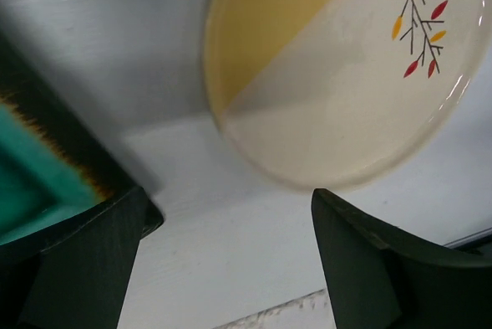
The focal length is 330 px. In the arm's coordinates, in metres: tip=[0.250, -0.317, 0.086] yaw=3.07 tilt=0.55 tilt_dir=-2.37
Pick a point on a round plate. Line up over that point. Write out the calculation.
Round plate: at (342, 55)
Spot straight below the gripper: (192, 138)
Offset right in the image ≈ 0.100 m
Offset up in the image ≈ 0.045 m
Image right, in the arm's axes = (cos(yaw), sin(yaw)) = (cos(3.07), sin(3.07)) = (-0.997, 0.072)
Image up, in the arm's axes = (-sin(yaw), cos(yaw)) = (-0.072, -0.997)
Move = offset right × image right + offset up × image up = 0.100 × (-0.997, 0.072) + 0.045 × (-0.072, -0.997) = (-0.103, -0.038) m
New position = tip + move = (0.250, -0.317) + (-0.103, -0.038) = (0.147, -0.355) m
Distance to move = √((-0.103)² + (-0.038)²) = 0.110 m
Lined up before moving (within 0.02 m)? 0.110 ≥ 0.02, so no
